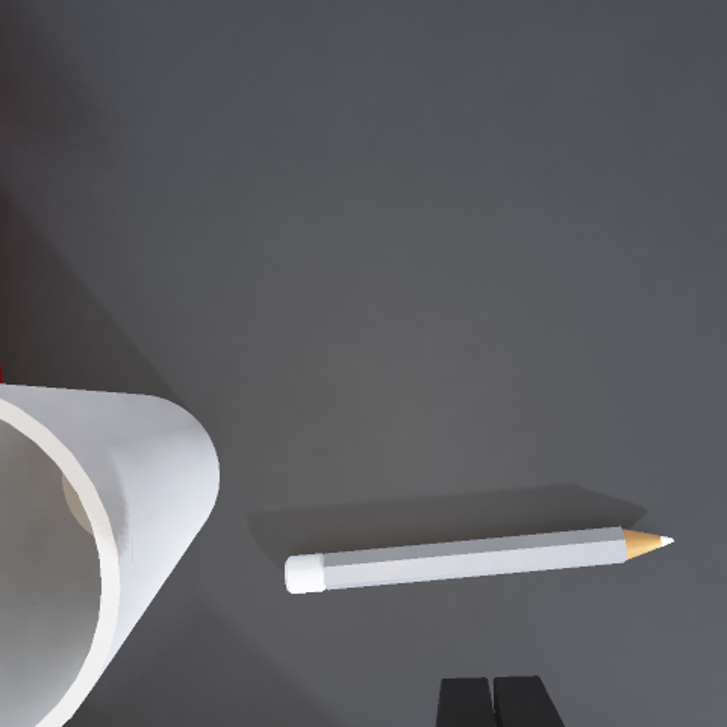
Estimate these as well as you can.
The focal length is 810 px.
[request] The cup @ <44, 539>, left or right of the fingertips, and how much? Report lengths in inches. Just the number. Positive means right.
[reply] -4.5
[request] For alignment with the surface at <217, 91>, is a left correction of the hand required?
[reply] yes
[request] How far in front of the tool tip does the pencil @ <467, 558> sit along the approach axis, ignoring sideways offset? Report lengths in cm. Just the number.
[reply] 7.4
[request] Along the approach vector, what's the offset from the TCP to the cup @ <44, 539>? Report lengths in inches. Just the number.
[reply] 2.5
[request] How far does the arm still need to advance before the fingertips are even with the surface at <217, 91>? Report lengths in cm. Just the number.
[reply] 8.1
